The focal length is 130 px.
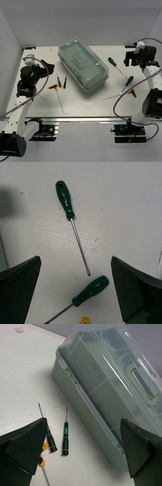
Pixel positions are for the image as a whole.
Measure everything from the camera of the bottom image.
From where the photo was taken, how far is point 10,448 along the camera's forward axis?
3.22 inches

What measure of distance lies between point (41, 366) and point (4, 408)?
0.184 meters

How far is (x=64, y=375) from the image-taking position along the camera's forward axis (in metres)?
0.368

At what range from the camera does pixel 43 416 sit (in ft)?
1.286

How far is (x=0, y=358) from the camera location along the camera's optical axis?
1.301 ft

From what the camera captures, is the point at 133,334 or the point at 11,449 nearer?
the point at 11,449

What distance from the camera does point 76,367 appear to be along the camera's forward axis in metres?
0.345

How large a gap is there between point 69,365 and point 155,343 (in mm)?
519

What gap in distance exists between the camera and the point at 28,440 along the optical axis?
4.15 inches

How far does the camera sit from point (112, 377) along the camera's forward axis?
29.6 centimetres

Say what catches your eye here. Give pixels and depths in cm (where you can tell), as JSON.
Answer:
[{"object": "translucent clear lid", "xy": [118, 354]}, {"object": "small screwdriver", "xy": [65, 440], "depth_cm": 38.3}, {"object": "rectangular plastic toolbox", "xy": [78, 408], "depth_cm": 41.9}]

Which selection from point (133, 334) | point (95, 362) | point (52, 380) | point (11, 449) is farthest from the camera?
point (133, 334)

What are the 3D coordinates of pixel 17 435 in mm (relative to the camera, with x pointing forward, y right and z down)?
(95, -45, 22)

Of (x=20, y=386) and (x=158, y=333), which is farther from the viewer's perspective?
(x=158, y=333)

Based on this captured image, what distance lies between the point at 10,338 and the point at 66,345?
0.733 ft

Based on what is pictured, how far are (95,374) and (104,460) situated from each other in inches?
11.13

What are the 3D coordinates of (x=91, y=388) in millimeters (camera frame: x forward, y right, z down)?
(339, 28, -44)

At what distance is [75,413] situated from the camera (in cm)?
44.3
